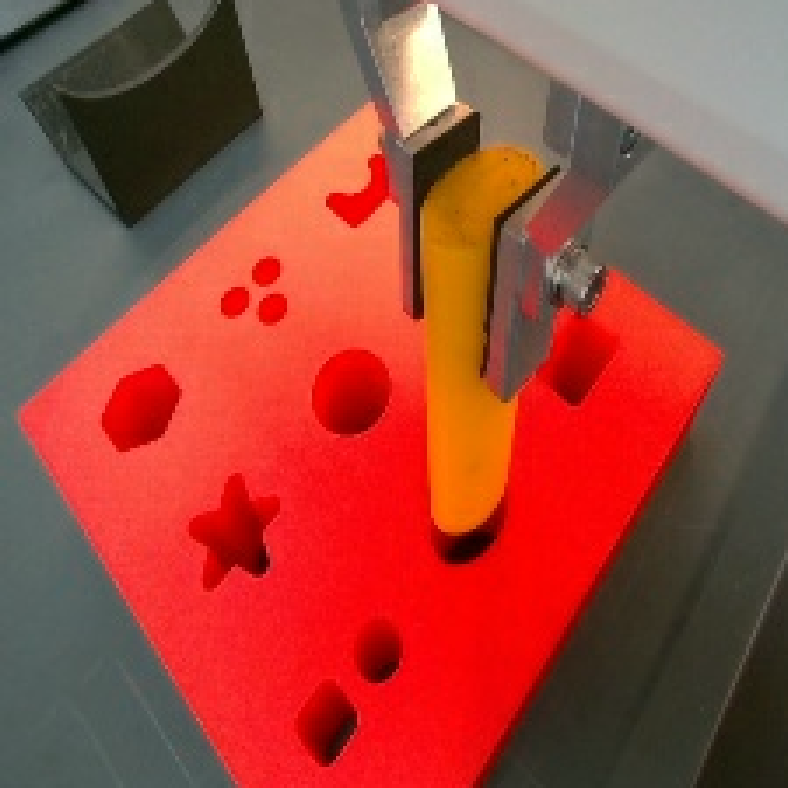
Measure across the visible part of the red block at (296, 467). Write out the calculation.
Physical span ≈ 23.0 cm
Edge pixels: (103, 340), (561, 643)
Span in the image = √((561 − 103)² + (643 − 340)²) = 549 px
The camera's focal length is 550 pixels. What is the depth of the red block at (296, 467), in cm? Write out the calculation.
Depth = focal length × physical span ÷ span in the image = 550 × 23.0 ÷ 549 = 23.0 cm
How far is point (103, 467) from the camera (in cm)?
23.0
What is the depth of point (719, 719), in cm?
22.7
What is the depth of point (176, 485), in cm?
22.6
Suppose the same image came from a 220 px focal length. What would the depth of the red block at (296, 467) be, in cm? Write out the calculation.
Depth = focal length × physical span ÷ span in the image = 220 × 23.0 ÷ 549 = 9.2 cm
